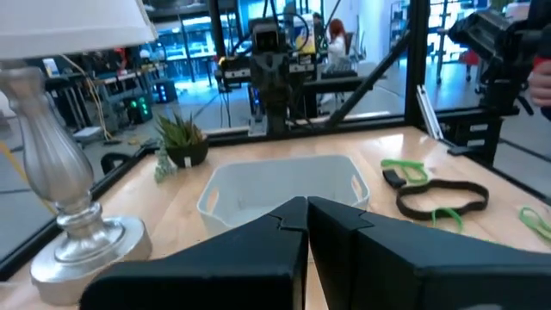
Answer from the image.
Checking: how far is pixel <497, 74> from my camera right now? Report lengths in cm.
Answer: 68.2
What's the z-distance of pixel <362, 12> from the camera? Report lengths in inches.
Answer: 151.4
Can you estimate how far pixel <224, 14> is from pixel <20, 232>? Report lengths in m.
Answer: 2.158
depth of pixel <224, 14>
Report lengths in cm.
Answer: 128.3
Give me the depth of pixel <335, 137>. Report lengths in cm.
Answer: 71.9
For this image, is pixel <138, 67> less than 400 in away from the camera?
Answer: Yep
